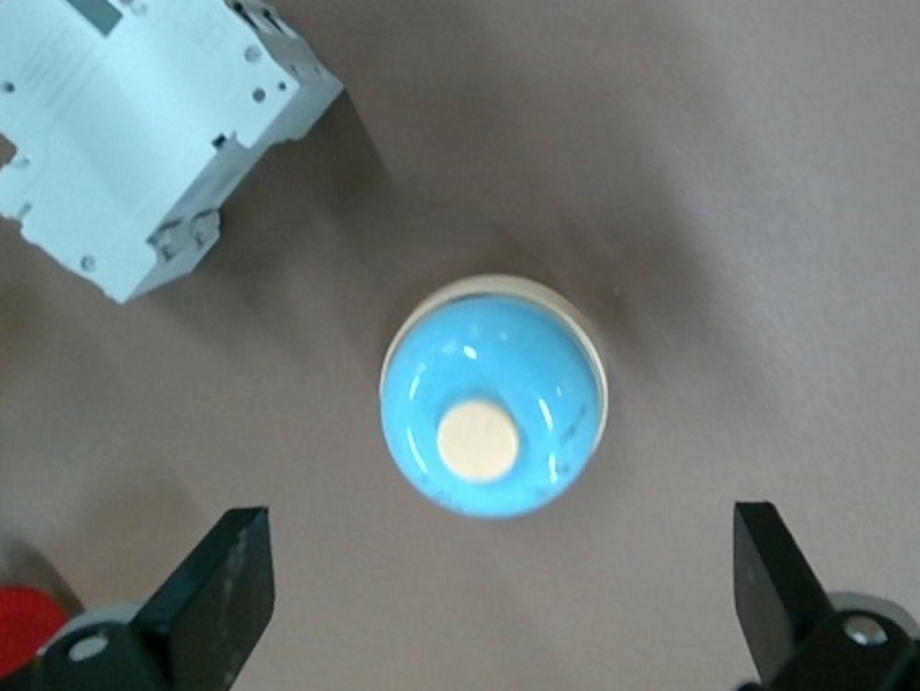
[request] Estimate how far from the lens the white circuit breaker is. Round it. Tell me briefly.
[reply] 18 cm, roughly.
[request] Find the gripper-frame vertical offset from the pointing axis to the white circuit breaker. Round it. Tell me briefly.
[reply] Should be 9 cm up.
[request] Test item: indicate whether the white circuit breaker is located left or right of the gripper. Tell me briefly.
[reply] Hmm, left.
